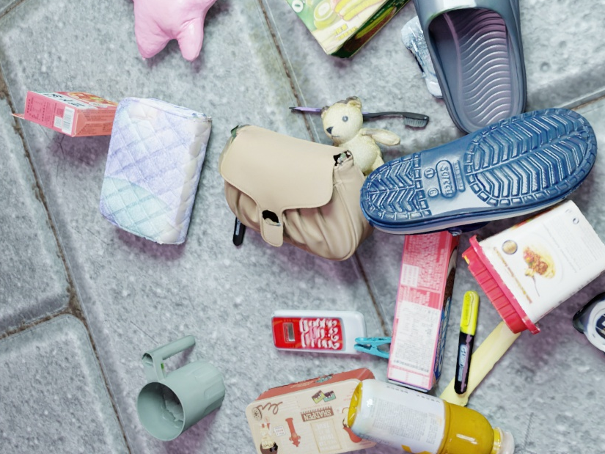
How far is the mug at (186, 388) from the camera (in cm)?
95.7
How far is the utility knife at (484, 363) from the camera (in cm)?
79.9
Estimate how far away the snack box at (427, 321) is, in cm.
80.0
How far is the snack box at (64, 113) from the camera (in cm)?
99.4
